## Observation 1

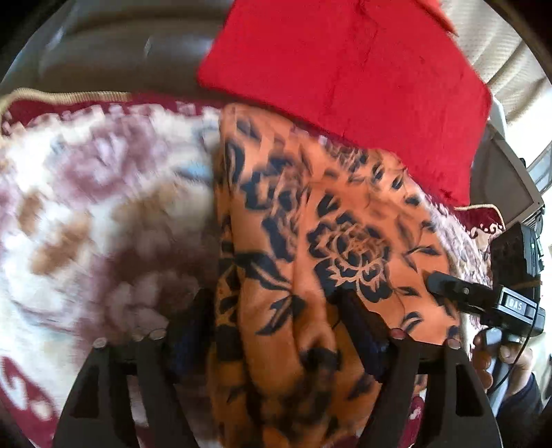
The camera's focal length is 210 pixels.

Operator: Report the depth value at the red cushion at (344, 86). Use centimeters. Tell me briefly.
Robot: About 27.2 centimeters from the camera.
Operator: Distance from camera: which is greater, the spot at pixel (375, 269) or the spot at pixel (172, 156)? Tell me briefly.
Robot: The spot at pixel (172, 156) is further.
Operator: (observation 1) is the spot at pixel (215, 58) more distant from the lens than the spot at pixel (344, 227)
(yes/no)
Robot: Yes.
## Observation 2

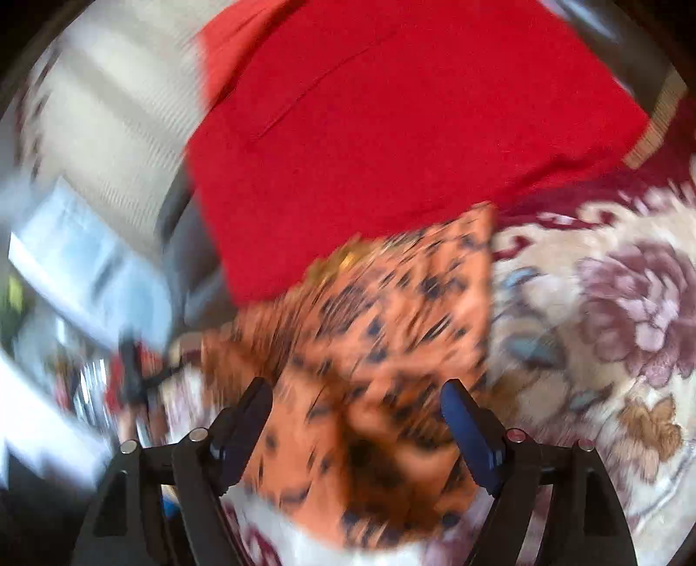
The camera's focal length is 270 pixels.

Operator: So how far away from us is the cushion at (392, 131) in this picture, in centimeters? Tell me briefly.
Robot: Estimated at 30.4 centimeters.
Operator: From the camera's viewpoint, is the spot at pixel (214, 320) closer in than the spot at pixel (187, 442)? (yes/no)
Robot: No.
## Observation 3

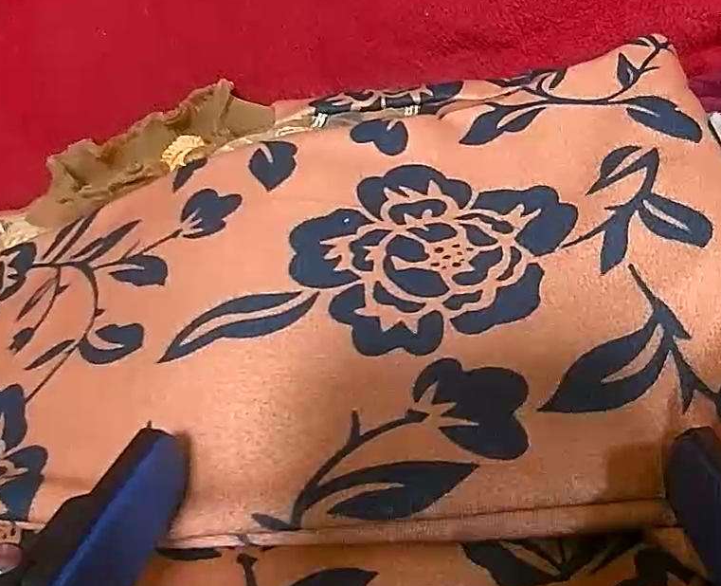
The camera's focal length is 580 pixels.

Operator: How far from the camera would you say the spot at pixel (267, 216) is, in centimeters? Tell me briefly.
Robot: 15.9 centimeters or so.
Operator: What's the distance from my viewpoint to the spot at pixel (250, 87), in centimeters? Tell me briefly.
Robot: Maybe 25.3 centimeters.
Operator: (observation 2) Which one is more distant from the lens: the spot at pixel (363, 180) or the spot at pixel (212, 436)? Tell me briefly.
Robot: That would be the spot at pixel (363, 180).
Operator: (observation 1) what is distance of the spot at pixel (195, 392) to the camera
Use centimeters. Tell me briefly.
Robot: It's about 9.0 centimeters away.
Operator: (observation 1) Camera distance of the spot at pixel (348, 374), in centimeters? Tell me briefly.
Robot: 7.8 centimeters, roughly.
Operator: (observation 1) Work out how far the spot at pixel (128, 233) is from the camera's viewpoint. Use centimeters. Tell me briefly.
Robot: Estimated at 12.3 centimeters.
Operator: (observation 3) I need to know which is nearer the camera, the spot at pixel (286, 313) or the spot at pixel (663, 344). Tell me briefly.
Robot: The closer one is the spot at pixel (663, 344).
